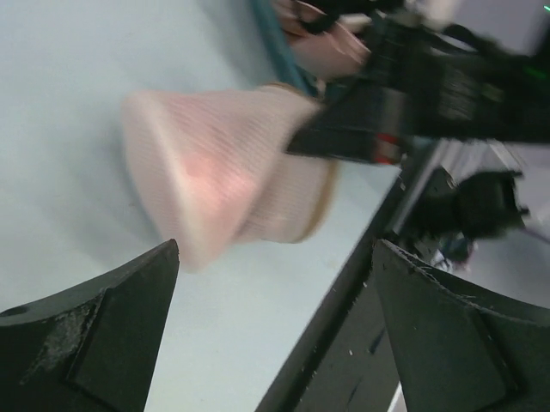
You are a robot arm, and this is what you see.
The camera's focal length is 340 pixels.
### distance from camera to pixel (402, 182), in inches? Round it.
21

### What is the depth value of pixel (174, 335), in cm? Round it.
35

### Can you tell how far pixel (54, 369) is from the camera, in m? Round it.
0.07

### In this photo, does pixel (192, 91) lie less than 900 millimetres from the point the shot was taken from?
yep

